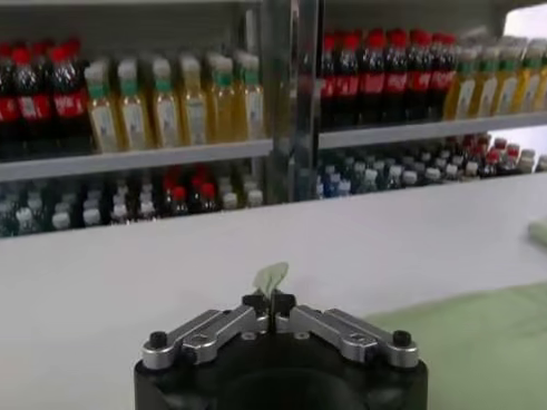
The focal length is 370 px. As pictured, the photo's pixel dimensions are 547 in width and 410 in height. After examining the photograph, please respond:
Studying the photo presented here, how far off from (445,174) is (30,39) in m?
1.287

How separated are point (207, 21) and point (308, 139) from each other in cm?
55.5

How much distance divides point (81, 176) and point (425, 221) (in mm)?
1008

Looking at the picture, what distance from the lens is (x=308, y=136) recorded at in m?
0.859

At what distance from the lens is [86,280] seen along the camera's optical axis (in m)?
0.295

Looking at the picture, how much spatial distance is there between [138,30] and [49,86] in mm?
389

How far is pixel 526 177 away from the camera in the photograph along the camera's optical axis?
514mm

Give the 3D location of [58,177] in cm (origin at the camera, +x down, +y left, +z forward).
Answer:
(-8.1, 63.8, 104.2)

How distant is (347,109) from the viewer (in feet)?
3.307

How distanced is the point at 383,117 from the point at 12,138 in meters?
0.938

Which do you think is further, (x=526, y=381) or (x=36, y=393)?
(x=526, y=381)

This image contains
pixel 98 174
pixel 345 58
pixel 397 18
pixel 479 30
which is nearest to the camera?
pixel 345 58

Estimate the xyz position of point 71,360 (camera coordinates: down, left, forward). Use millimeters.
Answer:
(99, 129, 222)

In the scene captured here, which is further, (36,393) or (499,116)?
(499,116)

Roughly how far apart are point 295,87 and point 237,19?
487mm

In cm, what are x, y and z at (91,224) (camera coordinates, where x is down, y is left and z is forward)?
(5.0, 46.5, 90.5)

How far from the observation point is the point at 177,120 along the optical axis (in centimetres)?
87.5

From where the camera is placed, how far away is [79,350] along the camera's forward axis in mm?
230

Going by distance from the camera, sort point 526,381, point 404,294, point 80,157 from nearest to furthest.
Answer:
point 526,381, point 404,294, point 80,157

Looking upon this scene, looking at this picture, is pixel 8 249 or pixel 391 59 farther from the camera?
pixel 391 59

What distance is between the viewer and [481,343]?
247mm

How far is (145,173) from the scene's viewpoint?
1100mm

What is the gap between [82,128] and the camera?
2.700 feet
